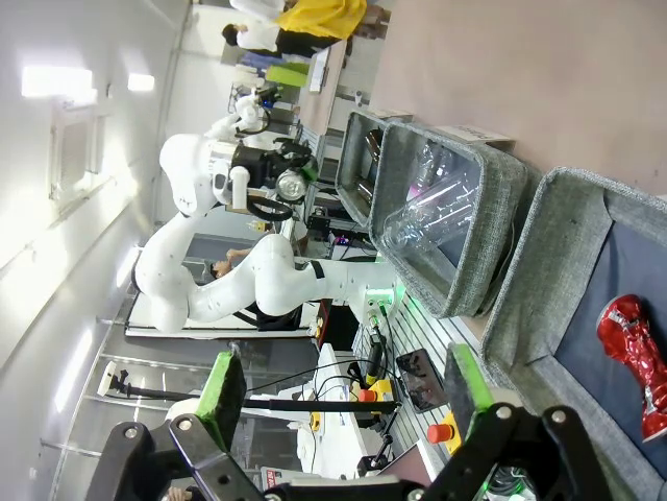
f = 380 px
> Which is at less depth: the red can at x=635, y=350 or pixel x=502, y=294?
the red can at x=635, y=350
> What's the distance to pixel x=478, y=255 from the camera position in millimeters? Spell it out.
four hundred twenty-four millimetres
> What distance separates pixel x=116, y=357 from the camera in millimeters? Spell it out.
three thousand two hundred eighty-one millimetres
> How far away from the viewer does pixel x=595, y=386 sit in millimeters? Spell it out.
two hundred ninety-five millimetres
